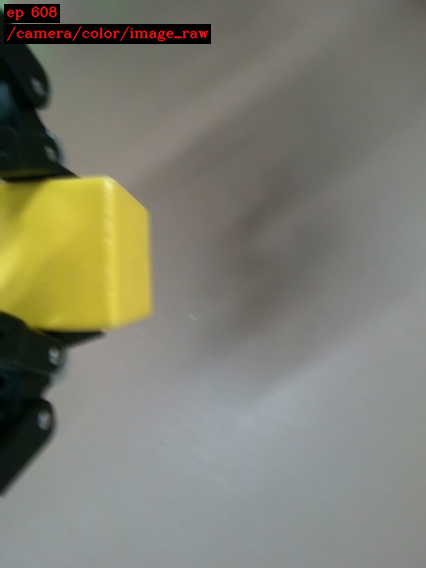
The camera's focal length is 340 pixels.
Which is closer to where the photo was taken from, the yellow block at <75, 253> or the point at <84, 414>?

The yellow block at <75, 253> is closest.

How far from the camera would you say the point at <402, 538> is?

Around 28.6cm.

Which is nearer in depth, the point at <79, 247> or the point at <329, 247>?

The point at <79, 247>, by the look of it.

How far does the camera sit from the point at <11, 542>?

The depth is 34.5cm.

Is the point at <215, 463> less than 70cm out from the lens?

yes

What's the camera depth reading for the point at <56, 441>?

Looks like 35.8cm.

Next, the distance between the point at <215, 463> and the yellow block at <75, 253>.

Straight line: 28.6cm.

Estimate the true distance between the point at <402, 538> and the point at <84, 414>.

Best guess: 31.2cm.

